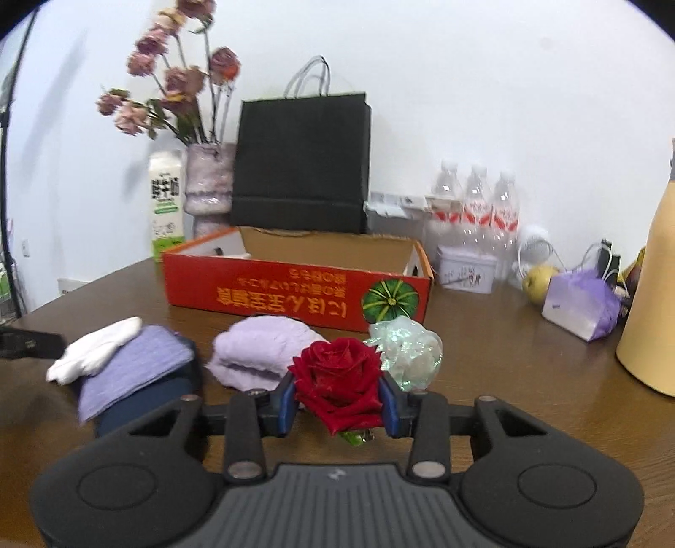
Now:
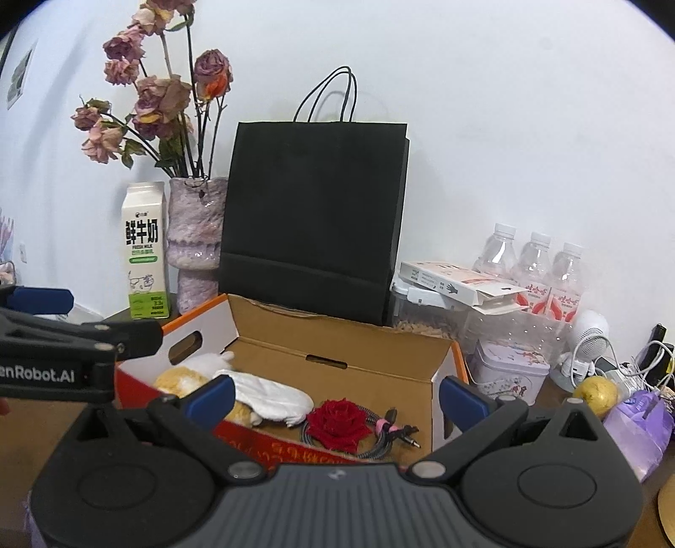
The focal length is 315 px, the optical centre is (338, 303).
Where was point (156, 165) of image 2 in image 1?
[175, 136]
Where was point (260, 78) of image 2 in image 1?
[253, 69]
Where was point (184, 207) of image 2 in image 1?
[201, 165]
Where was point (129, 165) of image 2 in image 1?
[153, 137]
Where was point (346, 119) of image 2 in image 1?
[323, 94]
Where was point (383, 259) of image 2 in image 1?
[357, 187]
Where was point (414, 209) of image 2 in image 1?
[378, 157]
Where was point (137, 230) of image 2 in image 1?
[161, 187]
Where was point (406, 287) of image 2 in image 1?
[375, 205]
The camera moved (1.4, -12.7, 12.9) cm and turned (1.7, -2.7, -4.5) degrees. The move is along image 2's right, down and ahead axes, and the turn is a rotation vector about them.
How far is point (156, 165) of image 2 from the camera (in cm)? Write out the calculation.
In image 1: (175, 136)
Lens distortion: too large to triangulate
Depth ≈ 41.2 cm
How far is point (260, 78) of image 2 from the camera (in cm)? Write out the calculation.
In image 1: (253, 69)
Lens distortion: too large to triangulate
Depth ≈ 45.4 cm
